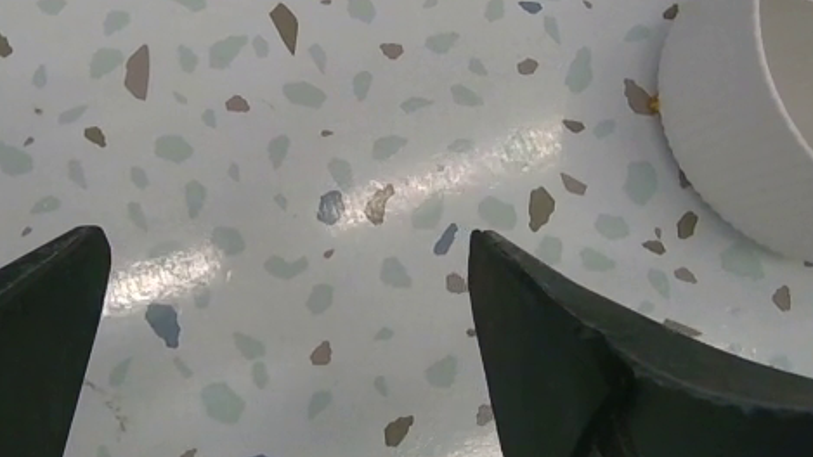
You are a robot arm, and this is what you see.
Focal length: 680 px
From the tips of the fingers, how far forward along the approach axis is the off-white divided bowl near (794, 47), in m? Approximately 0.112 meters.
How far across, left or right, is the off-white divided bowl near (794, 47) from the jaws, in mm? Right: 189 millimeters.
